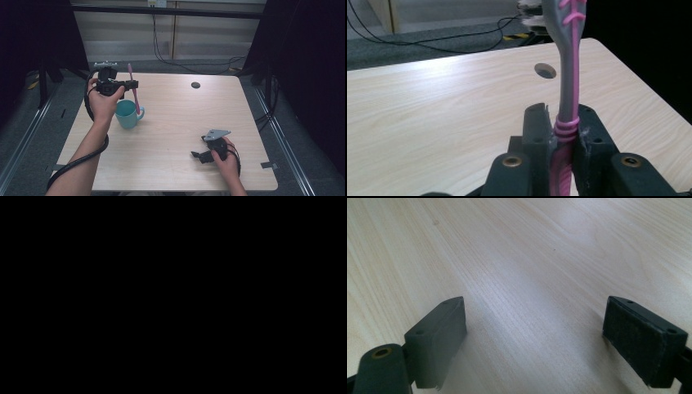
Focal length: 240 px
Q: If you measured straight from the spot at pixel <573, 12> to the toothbrush located at <566, 125> with a ruler, what would you get in millimeters? Return JSON.
A: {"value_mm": 39}
Q: Guess how far the toothbrush located at <566, 125> is from the lens. Give it in millimeters. Return JSON.
A: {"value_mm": 86}
Q: Please compare the spot at pixel <363, 110> and the spot at pixel <635, 181> and say which is nearer to the camera. Return JSON.
A: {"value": "spot at pixel <635, 181>"}
Q: Checking: how far is the spot at pixel <395, 181> from my camera right now in millimeters? Return JSON.
A: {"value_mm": 283}
Q: I'd like the distance from the camera to the spot at pixel <531, 49>. Give it in millimeters. Return JSON.
A: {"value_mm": 551}
